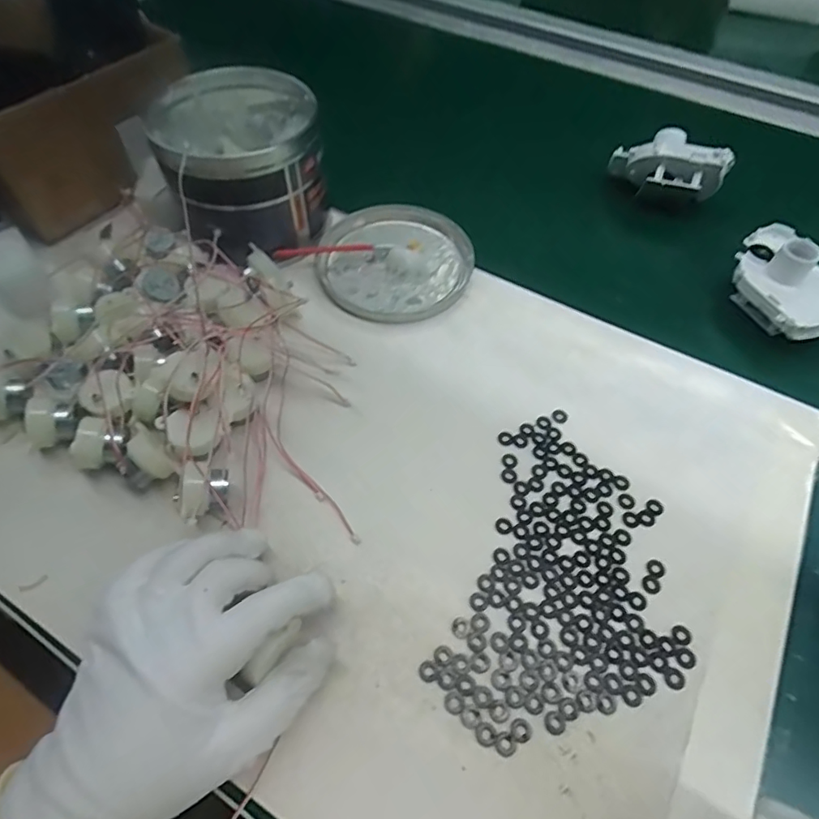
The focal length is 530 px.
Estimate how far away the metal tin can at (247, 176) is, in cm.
44.7
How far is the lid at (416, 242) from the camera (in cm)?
45.2
